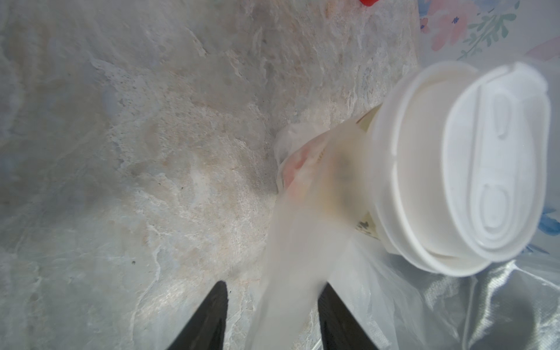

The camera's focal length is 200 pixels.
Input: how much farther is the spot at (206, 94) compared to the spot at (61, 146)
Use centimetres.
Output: ~5.6 centimetres
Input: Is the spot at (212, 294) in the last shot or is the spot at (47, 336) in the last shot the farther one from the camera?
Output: the spot at (47, 336) in the last shot
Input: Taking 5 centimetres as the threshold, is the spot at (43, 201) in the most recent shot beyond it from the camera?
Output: yep
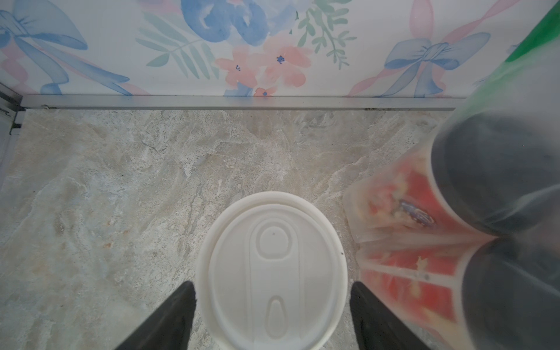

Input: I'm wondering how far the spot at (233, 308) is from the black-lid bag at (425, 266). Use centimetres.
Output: ~15.8 centimetres
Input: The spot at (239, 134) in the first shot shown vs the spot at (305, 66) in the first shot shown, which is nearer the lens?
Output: the spot at (239, 134) in the first shot shown
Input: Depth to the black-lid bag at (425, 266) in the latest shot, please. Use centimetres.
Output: ~16.2 centimetres
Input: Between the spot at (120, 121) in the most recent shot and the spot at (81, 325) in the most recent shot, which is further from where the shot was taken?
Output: the spot at (120, 121) in the most recent shot
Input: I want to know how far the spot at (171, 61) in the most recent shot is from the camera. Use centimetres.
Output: ~28.7 centimetres
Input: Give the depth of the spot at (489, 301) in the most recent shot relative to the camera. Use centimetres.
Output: ~11.0 centimetres
